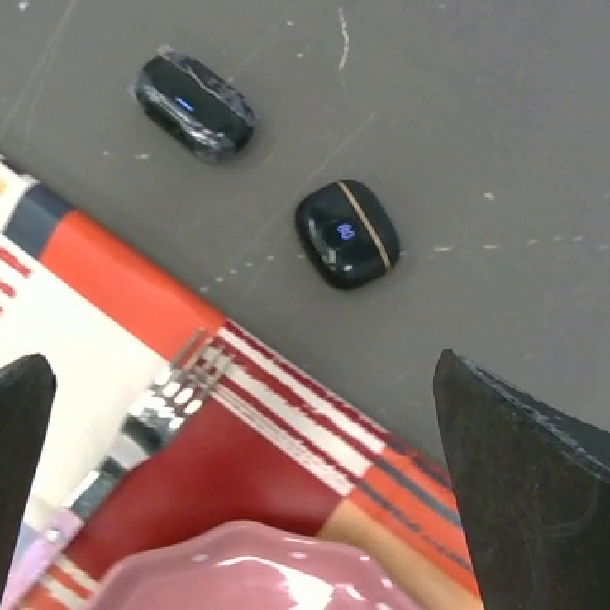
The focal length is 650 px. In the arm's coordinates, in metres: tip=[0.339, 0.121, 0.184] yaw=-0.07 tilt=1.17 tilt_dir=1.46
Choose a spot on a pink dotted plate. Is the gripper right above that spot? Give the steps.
Pink dotted plate: pixel (250, 600)
Where the gripper would land: (213, 429)
Offset right in the image ≈ 0.018 m
Offset up in the image ≈ -0.074 m
Image right, in the arm's axes = (cos(yaw), sin(yaw)) = (cos(-0.07), sin(-0.07)) = (0.998, -0.070)
Image up, in the arm's axes = (-sin(yaw), cos(yaw)) = (0.070, 0.998)
Move = offset right · image right + offset up · image up = 0.018 · (0.998, -0.070) + (-0.074) · (0.070, 0.998) = (0.013, -0.075) m
Target = tip + move = (0.339, 0.121) + (0.013, -0.075) = (0.352, 0.046) m
Length of the move = √(0.013² + (-0.075)²) = 0.076 m
Lined up (within 0.02 m)? 0.076 ≥ 0.02, so no
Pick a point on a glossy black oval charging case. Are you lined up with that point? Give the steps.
Glossy black oval charging case: pixel (346, 230)
Where the gripper would land: (213, 429)
Offset right in the image ≈ 0.062 m
Offset up in the image ≈ 0.094 m
Image right, in the arm's axes = (cos(yaw), sin(yaw)) = (cos(-0.07), sin(-0.07)) = (0.998, -0.070)
Image up, in the arm's axes = (-sin(yaw), cos(yaw)) = (0.070, 0.998)
Move = offset right · image right + offset up · image up = 0.062 · (0.998, -0.070) + 0.094 · (0.070, 0.998) = (0.068, 0.089) m
Target = tip + move = (0.339, 0.121) + (0.068, 0.089) = (0.407, 0.210) m
Length of the move = √(0.068² + 0.089²) = 0.112 m
Lined up (within 0.02 m)? 0.112 ≥ 0.02, so no
